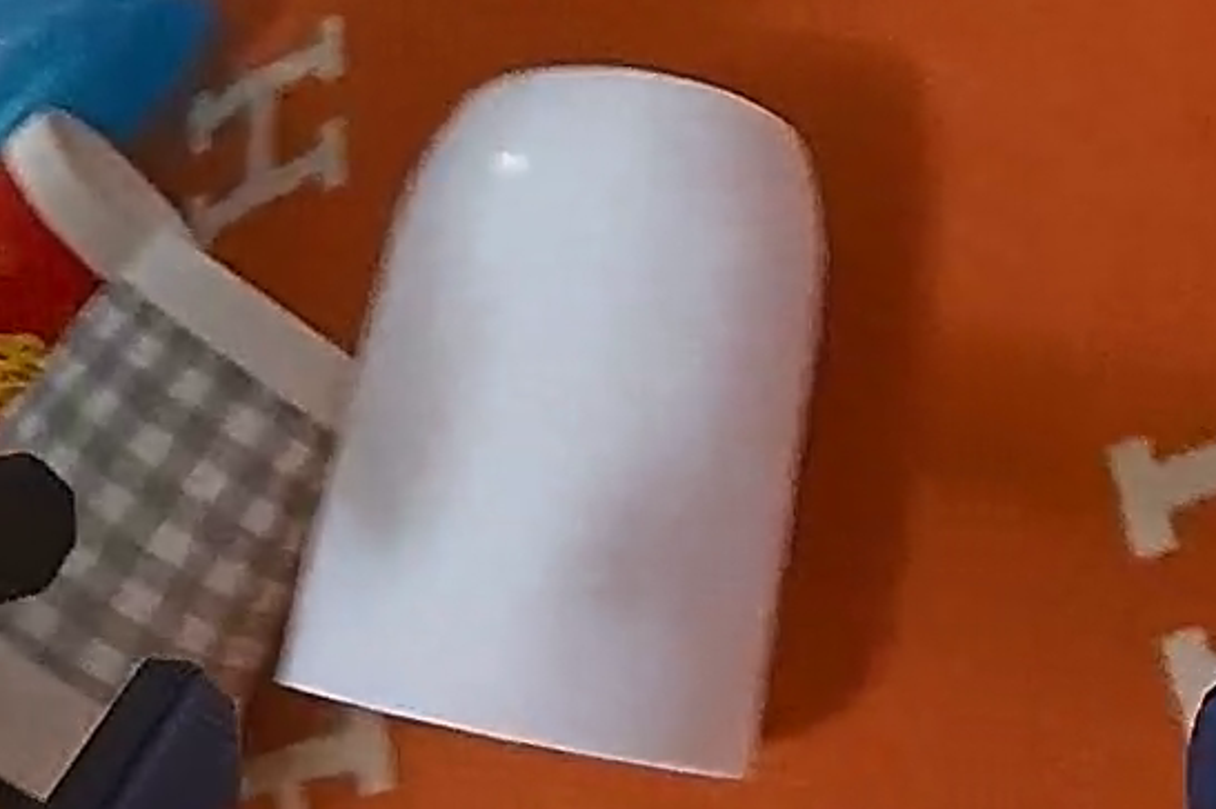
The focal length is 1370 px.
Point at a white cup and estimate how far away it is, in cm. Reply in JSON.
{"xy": [543, 550], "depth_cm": 16.3}
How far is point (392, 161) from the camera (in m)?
0.270
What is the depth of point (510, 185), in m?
0.183
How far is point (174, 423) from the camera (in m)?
0.200
